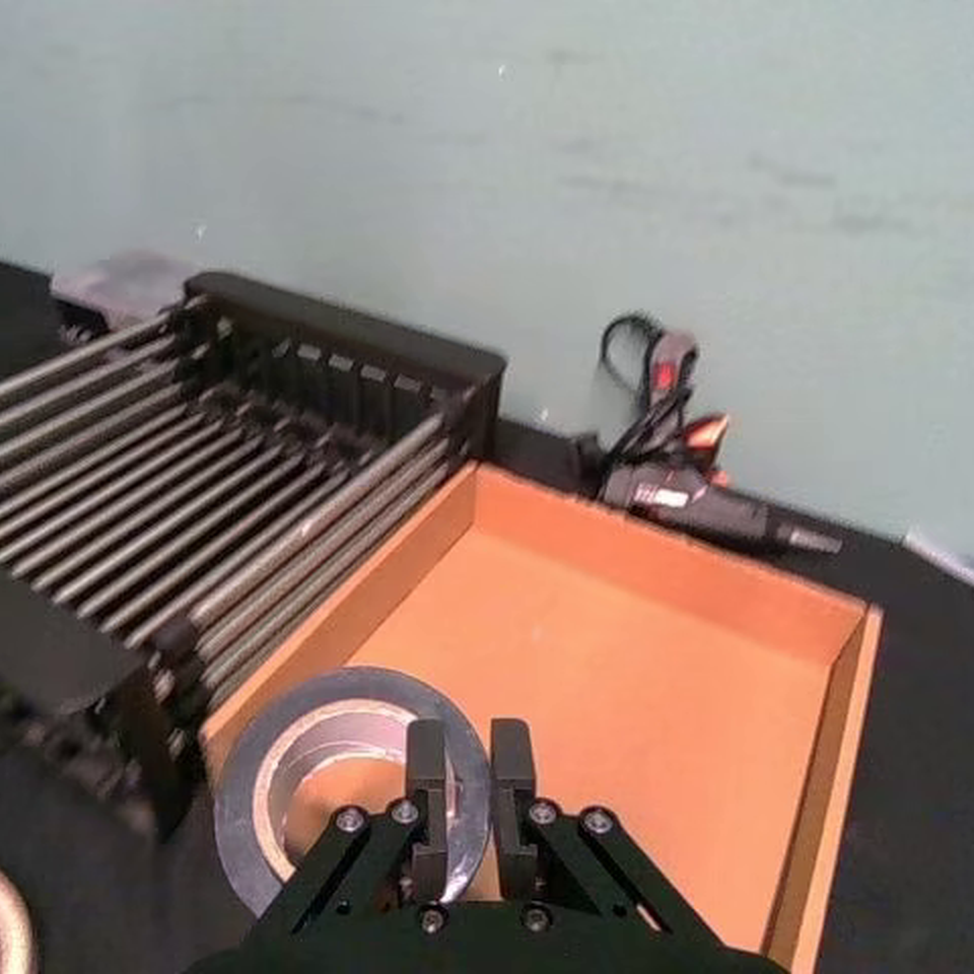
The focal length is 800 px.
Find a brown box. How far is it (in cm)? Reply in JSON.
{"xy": [688, 680], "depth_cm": 35.2}
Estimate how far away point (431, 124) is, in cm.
46.2
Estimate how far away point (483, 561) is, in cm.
41.3
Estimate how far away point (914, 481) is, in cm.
41.7
